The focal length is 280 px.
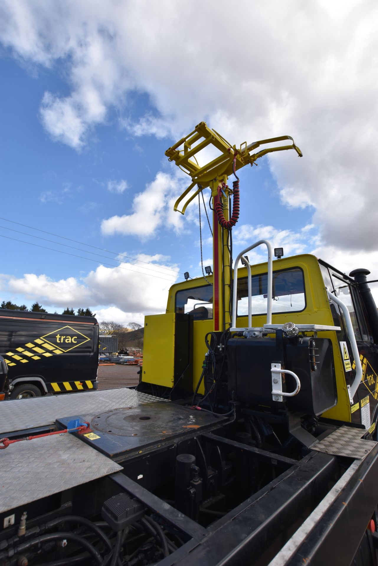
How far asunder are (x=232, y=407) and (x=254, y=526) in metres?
1.43

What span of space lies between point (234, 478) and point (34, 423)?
1.68 meters

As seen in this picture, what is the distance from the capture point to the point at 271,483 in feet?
4.85

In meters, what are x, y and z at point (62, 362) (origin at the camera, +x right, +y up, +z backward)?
(-3.82, -2.40, -8.37)

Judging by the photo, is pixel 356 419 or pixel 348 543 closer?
pixel 348 543

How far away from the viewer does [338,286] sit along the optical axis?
3451 mm

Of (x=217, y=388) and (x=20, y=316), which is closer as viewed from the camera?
(x=217, y=388)

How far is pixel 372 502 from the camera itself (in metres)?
1.86

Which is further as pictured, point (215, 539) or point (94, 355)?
point (94, 355)

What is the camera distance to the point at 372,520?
234 centimetres

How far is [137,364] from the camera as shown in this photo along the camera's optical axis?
72.2ft

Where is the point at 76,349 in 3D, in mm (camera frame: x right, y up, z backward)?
(-3536, -2102, -8727)

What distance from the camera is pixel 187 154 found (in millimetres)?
3691

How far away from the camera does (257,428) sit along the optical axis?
2.54 meters

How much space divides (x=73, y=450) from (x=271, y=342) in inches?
62.5

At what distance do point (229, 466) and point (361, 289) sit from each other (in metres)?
3.39

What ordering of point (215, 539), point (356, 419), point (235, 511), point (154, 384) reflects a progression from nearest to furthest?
point (215, 539)
point (235, 511)
point (356, 419)
point (154, 384)

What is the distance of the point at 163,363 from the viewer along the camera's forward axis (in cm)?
353

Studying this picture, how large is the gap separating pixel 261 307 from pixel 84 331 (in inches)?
282

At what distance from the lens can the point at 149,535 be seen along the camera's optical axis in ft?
5.19

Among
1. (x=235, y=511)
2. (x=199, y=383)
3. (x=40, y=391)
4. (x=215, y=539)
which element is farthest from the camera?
(x=40, y=391)

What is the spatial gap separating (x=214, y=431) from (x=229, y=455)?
29cm

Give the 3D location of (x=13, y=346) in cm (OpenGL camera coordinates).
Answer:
(-484, -176, -764)
